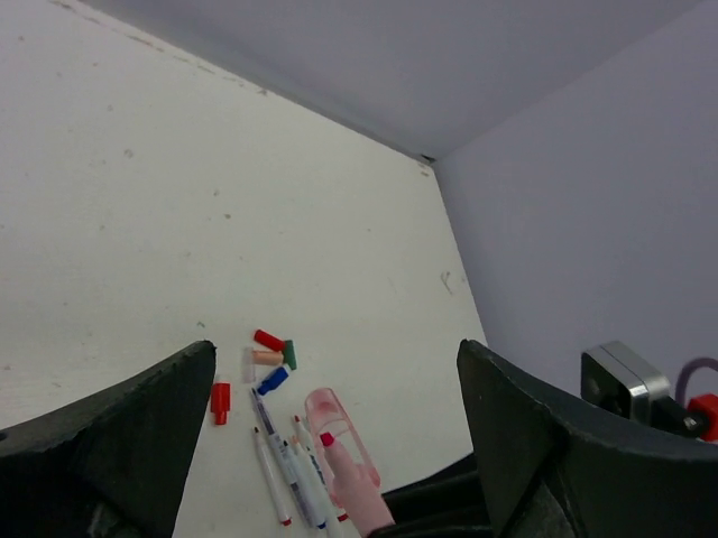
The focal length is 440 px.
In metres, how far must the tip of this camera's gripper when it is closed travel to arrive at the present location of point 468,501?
0.157

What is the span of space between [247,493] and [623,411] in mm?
299

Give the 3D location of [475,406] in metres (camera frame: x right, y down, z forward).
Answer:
(0.032, 0.039, 0.126)

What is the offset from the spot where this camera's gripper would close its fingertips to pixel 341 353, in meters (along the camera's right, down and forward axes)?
(-0.021, 0.072, 0.370)

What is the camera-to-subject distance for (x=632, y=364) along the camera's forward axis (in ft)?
0.760

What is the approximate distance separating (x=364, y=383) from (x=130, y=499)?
0.452 metres

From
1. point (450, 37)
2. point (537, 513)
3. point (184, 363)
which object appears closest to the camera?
point (537, 513)

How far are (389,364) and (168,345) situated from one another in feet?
0.977

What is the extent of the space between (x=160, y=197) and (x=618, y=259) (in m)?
0.712

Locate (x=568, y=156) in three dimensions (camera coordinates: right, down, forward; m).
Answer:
(0.376, -0.216, 0.808)

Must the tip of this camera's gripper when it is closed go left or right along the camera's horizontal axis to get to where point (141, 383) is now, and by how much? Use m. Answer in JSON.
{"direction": "left", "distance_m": 0.043}

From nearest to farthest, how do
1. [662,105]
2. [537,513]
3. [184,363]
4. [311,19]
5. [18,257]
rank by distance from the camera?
[537,513] → [184,363] → [18,257] → [311,19] → [662,105]

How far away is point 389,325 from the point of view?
610 millimetres

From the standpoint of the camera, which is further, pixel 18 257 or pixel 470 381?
pixel 18 257

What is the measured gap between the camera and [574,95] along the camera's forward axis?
0.807 meters

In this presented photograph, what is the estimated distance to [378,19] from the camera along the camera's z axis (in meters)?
0.573

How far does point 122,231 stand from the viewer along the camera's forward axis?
368mm

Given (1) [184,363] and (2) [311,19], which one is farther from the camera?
(2) [311,19]

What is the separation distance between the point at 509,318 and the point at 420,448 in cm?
38.4

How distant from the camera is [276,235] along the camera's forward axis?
1.659 ft

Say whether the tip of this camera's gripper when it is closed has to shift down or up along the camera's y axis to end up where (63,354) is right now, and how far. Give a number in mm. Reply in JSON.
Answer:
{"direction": "down", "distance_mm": 33}

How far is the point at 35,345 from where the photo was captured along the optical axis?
29.3 cm

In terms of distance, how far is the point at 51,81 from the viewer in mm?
367

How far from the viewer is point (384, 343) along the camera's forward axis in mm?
587

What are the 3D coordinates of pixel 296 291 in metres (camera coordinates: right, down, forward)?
(-0.079, 0.022, 0.498)

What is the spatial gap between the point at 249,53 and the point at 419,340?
460 millimetres

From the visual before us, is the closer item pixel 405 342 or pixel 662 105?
pixel 405 342
